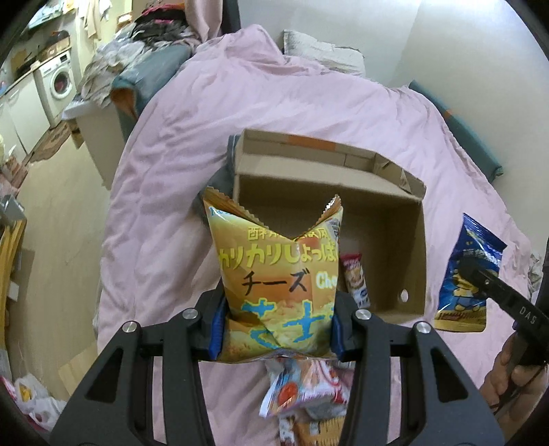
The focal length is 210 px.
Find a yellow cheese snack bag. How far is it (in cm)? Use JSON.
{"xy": [278, 274], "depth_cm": 7.6}
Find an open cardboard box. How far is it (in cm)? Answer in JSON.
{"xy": [416, 260], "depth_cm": 27.3}
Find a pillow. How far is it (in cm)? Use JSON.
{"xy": [322, 55], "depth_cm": 107.0}
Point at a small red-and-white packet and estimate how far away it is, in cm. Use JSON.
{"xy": [357, 278], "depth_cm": 31.4}
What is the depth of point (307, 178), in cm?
24.6
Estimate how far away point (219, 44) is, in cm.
52.8
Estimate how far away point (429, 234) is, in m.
0.425
